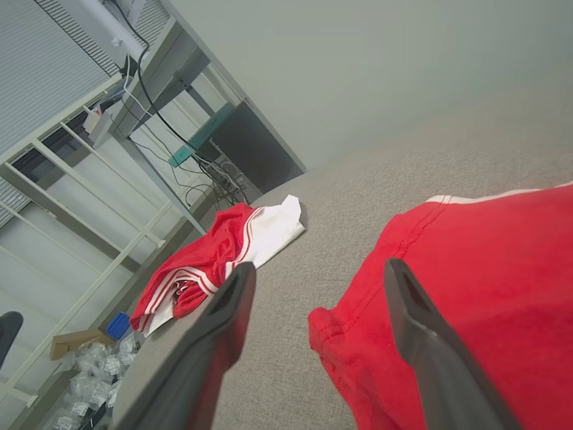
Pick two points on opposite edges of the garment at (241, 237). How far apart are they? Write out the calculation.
True size ≈ 28.0 cm
Endpoints: (136, 306), (298, 200)
Apparent size = √((298 − 136)² + (306 − 200)²) = 194 px
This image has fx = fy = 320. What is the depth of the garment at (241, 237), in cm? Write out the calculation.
Distance from the camera = focal length × true size ÷ apparent size = 320 × 28.0 ÷ 194 = 46.2 cm
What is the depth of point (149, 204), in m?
2.393
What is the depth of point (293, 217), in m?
0.388
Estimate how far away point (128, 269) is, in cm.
224.5
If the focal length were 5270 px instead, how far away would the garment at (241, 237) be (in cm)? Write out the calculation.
Distance from the camera = focal length × true size ÷ apparent size = 5270 × 28.0 ÷ 194 = 760.6 cm
